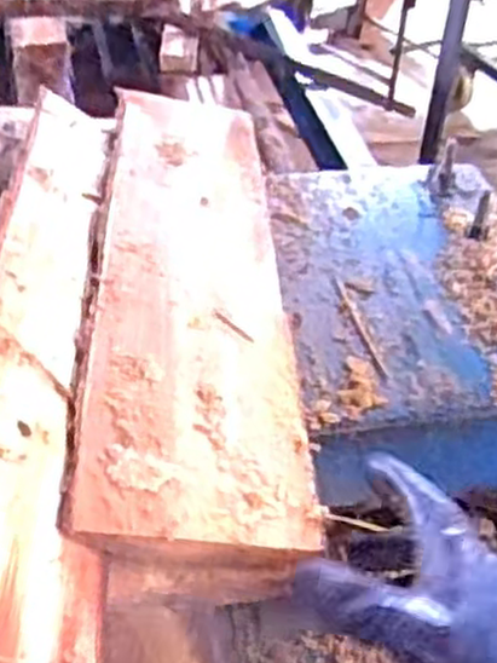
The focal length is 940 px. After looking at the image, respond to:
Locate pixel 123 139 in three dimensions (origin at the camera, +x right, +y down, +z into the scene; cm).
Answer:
(-9.8, -14.8, 76.9)

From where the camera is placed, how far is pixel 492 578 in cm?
42.8

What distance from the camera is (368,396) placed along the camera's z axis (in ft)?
2.027

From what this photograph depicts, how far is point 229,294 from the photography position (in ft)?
2.079

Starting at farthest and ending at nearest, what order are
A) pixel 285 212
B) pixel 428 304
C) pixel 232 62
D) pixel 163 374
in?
pixel 232 62
pixel 285 212
pixel 428 304
pixel 163 374

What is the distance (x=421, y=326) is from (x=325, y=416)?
0.407 ft

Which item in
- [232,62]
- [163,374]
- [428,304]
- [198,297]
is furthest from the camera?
[232,62]

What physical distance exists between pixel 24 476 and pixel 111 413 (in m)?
0.071

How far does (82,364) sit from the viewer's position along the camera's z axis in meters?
0.549

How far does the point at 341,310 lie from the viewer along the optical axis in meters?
0.690

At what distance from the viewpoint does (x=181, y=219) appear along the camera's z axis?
69.7 cm

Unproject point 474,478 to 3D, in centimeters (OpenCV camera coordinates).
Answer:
(16.3, 10.5, 66.3)

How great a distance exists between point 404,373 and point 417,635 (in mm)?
262

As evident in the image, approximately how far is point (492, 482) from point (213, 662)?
0.802ft

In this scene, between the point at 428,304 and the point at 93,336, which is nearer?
the point at 93,336

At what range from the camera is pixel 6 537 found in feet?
1.413

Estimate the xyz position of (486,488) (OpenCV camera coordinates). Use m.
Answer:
(0.178, 0.116, 0.688)

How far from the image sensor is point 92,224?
2.185ft

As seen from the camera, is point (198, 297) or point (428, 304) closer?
point (198, 297)

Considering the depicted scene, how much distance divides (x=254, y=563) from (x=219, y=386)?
0.123 m

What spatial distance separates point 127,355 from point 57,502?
122 millimetres

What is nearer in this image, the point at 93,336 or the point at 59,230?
the point at 93,336

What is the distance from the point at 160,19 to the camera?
4.197 feet
